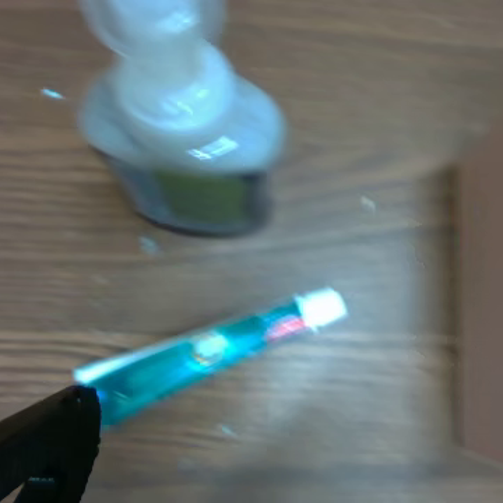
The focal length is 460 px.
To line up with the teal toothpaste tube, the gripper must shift left.
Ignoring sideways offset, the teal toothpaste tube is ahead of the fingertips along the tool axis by 11.4 centimetres.
